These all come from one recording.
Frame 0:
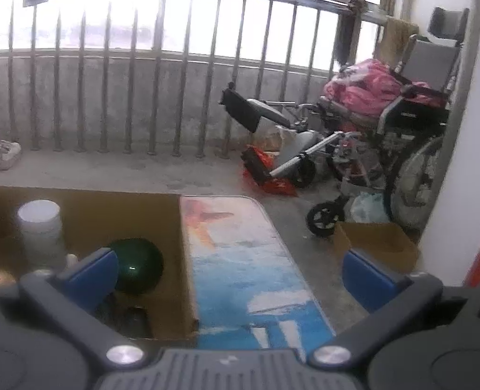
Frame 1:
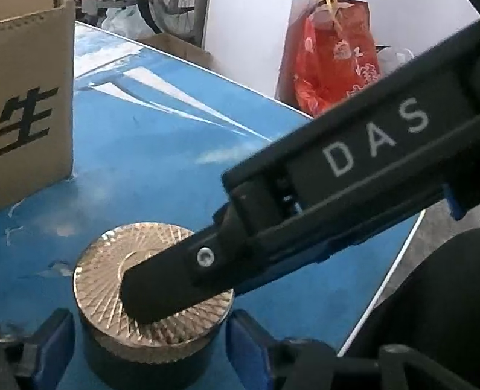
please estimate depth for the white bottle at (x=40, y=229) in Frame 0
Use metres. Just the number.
0.36
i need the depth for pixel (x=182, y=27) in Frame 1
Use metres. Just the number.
1.54
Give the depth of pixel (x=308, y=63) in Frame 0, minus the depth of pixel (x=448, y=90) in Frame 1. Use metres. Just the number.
1.93
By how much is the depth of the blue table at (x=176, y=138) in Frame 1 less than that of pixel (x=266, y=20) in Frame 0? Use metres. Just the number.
1.53
